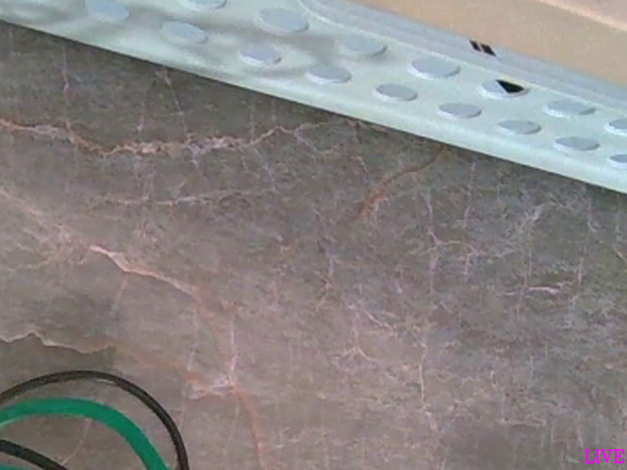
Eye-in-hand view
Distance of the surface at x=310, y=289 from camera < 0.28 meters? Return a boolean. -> True
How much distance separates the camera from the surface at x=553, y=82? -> 0.123 meters.
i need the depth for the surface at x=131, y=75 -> 0.153 meters.
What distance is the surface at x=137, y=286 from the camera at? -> 0.145 meters.
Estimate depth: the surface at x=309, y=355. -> 0.157 meters.
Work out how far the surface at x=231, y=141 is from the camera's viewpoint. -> 0.158 meters.
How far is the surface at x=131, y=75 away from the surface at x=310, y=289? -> 0.062 meters.
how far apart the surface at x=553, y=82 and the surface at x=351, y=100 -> 0.044 meters.
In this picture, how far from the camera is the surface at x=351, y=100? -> 0.153 meters.
